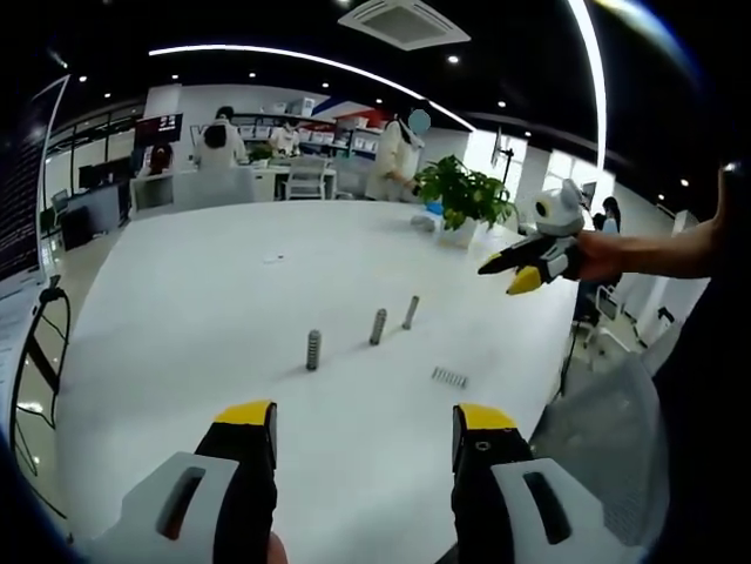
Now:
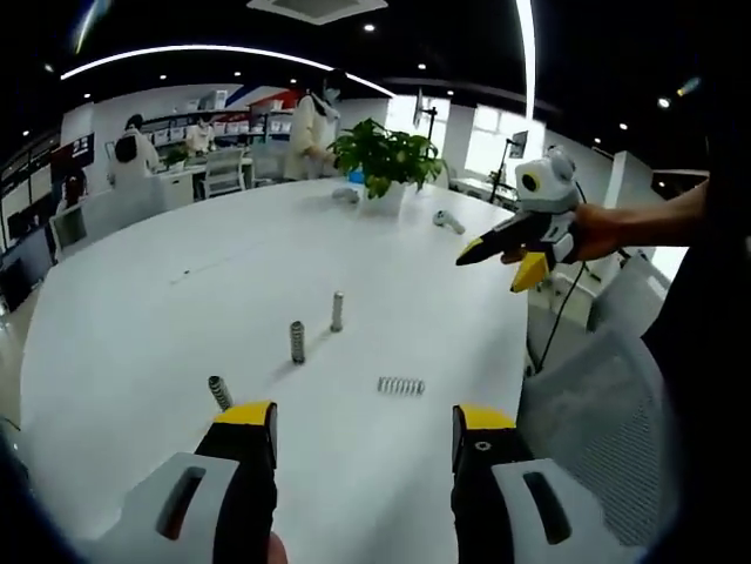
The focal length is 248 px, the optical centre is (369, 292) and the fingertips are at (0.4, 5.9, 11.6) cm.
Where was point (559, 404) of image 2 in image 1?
[574, 423]
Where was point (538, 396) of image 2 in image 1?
[558, 416]
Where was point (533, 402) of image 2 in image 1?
[554, 421]
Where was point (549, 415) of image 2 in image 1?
[567, 433]
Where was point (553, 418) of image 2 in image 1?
[570, 437]
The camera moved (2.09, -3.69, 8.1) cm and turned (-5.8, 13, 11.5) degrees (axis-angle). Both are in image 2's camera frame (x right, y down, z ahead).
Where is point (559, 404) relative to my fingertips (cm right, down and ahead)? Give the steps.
In image 1: (574, 423)
Lens distortion: too large to triangulate
Depth by eye ≈ 21.2 cm
Right of the camera ≈ 23.1 cm
Down from the camera ≈ 13.6 cm
Offset = (right, down, depth) - fingertips = (23.1, 13.6, 21.2) - (0.4, 5.9, 11.6) = (22.7, 7.7, 9.6) cm
Between the fingers? no
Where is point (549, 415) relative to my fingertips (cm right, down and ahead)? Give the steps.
In image 1: (567, 433)
Lens distortion: too large to triangulate
Depth by eye ≈ 21.4 cm
Right of the camera ≈ 21.9 cm
Down from the camera ≈ 14.9 cm
Offset = (right, down, depth) - fingertips = (21.9, 14.9, 21.4) - (0.4, 5.9, 11.6) = (21.5, 9.0, 9.8) cm
Between the fingers? no
